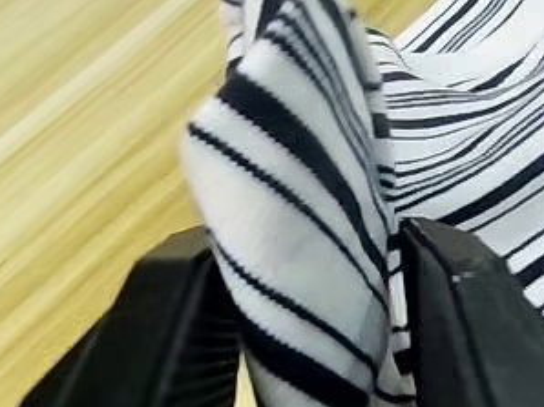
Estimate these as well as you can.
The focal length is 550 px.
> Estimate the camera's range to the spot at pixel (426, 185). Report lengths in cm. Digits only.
14.9
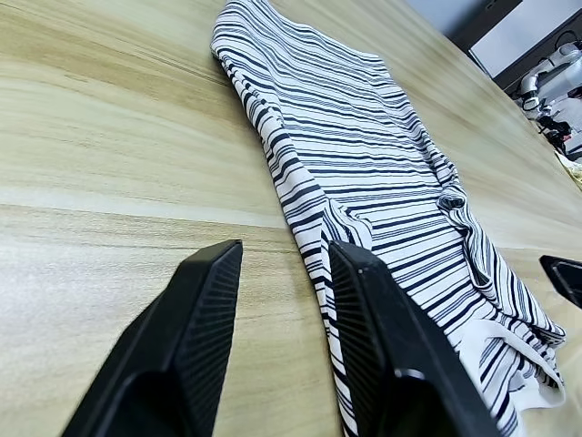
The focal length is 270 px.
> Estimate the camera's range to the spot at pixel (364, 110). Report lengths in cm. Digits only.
32.7
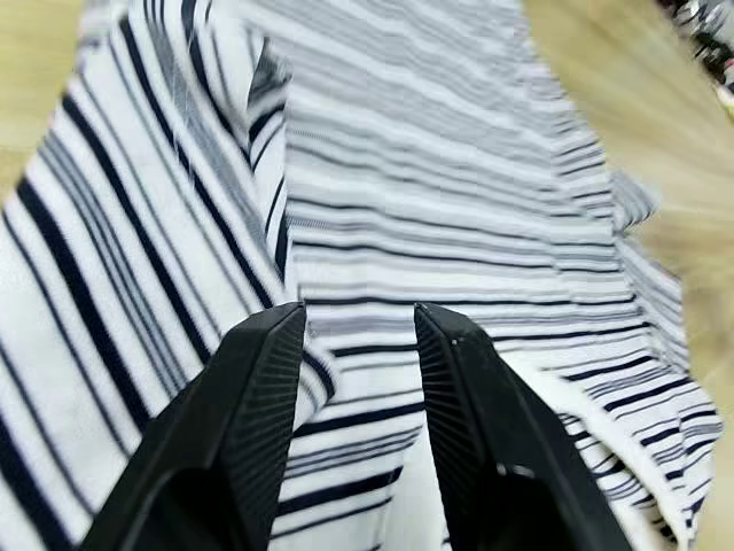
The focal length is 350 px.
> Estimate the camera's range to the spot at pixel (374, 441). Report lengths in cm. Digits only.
12.5
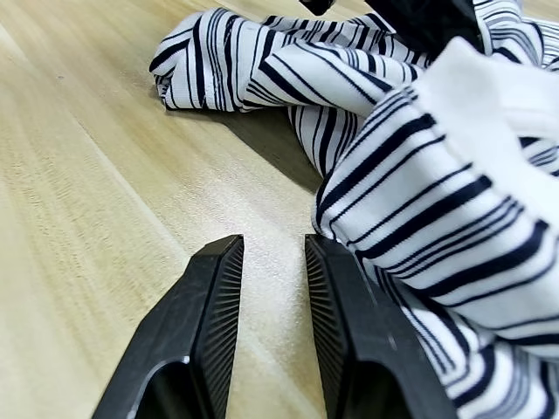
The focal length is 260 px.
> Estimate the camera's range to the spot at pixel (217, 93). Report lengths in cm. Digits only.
14.5
